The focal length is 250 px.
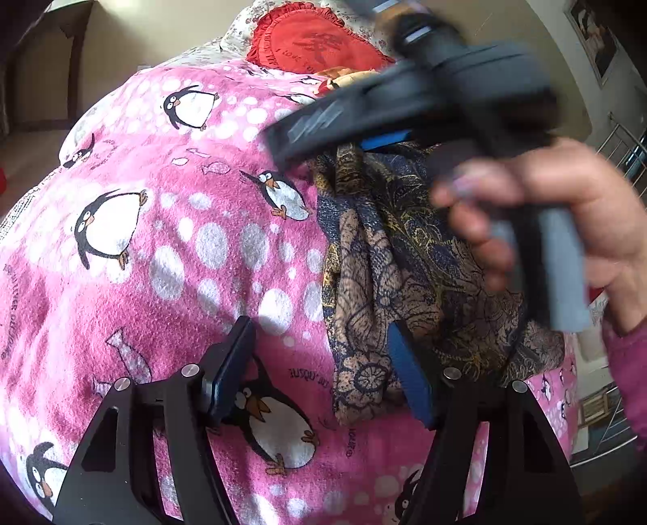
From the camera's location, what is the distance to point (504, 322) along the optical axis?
19.1 centimetres

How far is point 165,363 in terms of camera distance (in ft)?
0.259

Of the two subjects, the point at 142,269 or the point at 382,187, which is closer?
the point at 142,269

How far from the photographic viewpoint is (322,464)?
9.1 centimetres

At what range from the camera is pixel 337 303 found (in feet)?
0.430

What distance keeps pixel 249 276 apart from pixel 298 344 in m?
0.042

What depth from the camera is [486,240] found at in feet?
0.339

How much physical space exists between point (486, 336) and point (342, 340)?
14.0 centimetres

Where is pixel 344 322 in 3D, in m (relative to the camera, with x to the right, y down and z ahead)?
(0.012, 0.029, 0.124)

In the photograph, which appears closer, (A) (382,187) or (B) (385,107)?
(B) (385,107)

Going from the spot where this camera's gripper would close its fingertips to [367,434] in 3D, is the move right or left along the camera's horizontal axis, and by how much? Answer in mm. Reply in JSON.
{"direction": "right", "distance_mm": 26}

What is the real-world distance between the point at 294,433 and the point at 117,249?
117mm

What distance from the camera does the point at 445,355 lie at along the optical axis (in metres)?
0.143

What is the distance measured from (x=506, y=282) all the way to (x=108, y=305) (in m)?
0.189

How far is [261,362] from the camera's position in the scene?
0.343 ft

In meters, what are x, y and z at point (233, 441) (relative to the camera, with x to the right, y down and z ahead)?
(-0.035, 0.072, 0.078)

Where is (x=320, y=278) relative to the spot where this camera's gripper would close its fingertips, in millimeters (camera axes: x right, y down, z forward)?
(0, -27, 13)

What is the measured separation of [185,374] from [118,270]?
0.058 meters

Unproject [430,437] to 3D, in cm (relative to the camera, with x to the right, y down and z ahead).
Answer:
(7.3, 11.5, 12.5)

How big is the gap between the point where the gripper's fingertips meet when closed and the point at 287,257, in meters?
0.043

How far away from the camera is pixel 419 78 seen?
65 mm

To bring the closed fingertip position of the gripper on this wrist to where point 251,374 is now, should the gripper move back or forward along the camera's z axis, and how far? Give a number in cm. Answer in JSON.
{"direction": "back", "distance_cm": 3.2}

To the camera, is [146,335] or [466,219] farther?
[466,219]

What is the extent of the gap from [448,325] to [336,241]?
10.1cm

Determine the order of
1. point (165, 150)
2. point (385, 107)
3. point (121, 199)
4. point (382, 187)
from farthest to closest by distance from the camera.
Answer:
point (382, 187), point (165, 150), point (121, 199), point (385, 107)

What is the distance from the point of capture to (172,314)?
0.295ft

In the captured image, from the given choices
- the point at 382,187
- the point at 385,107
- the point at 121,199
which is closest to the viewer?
the point at 385,107
